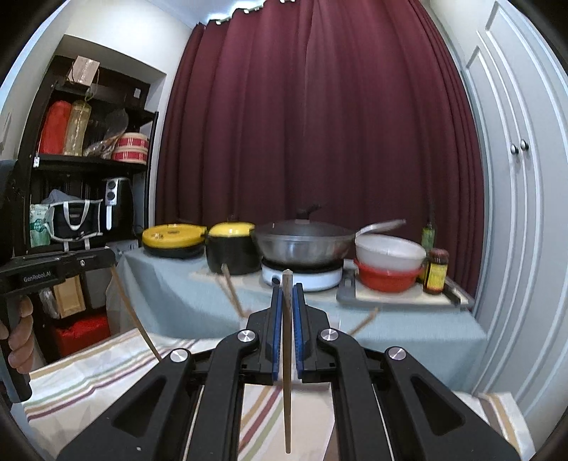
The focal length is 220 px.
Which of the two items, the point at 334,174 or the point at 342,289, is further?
the point at 334,174

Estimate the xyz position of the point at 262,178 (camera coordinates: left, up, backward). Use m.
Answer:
(0.128, 0.312, -1.082)

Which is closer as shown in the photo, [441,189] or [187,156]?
[441,189]

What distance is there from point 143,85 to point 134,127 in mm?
391

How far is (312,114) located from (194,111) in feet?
2.530

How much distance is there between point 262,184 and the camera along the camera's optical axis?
42.89 inches

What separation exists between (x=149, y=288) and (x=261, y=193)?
0.707m

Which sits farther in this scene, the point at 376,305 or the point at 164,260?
the point at 164,260

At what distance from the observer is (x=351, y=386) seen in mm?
53

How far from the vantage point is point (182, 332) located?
637 mm

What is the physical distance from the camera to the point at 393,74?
2.463ft

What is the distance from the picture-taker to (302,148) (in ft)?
3.175

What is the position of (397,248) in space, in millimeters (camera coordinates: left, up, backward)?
(-382, -32, -679)

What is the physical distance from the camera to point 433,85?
24.13 inches

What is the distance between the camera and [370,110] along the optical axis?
84.1cm

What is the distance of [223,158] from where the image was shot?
111.8cm

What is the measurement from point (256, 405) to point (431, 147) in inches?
43.61

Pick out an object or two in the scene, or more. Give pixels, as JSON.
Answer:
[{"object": "dark shelf", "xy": [89, 160]}]
